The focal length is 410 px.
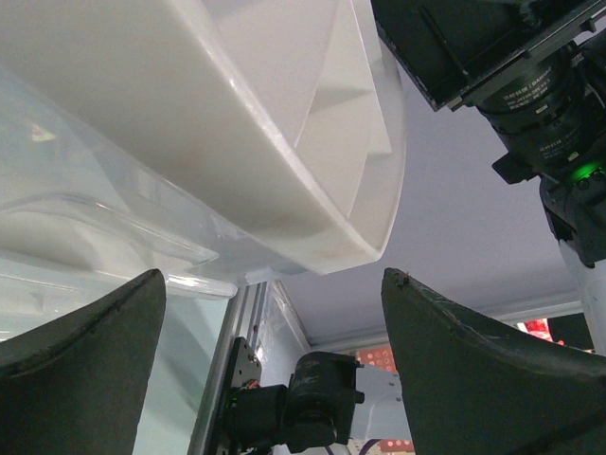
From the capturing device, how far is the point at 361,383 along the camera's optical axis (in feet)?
1.401

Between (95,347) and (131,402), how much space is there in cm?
3.2

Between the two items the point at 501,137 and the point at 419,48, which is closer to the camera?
the point at 419,48

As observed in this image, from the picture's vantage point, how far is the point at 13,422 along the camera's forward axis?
0.061 meters

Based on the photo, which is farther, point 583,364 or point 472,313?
point 472,313

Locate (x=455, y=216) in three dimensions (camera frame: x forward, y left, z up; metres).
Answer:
(0.683, -0.249, 0.018)

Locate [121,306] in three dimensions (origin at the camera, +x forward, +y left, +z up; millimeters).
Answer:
(105, 48, -21)

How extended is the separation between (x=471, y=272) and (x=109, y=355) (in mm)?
733

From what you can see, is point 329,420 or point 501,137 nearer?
point 501,137

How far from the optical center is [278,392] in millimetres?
447

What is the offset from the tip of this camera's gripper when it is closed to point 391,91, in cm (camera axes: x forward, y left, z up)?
(8.0, -6.0, 9.4)

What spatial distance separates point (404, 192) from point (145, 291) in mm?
582

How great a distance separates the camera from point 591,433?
0.057m

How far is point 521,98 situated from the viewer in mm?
265

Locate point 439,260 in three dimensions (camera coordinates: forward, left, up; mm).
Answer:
(731, -239, -58)

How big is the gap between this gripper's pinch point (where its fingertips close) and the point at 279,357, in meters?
0.556

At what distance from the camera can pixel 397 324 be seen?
0.430ft

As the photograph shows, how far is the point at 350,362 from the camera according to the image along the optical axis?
451 millimetres

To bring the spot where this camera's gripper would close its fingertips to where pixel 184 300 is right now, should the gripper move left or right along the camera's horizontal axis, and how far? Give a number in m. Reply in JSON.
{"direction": "left", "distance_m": 0.120}

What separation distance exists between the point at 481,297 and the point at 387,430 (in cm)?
44.5

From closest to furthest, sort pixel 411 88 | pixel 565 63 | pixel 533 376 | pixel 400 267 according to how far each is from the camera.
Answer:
pixel 533 376
pixel 565 63
pixel 411 88
pixel 400 267

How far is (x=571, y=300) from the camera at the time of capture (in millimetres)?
752

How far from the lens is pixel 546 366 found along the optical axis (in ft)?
0.213

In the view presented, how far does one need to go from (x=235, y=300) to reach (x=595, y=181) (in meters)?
0.426

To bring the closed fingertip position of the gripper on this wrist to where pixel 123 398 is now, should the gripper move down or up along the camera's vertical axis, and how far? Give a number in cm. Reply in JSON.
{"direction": "down", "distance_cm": 2.8}

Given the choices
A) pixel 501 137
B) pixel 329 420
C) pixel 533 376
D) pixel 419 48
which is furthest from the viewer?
pixel 329 420

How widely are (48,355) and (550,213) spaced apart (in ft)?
1.222
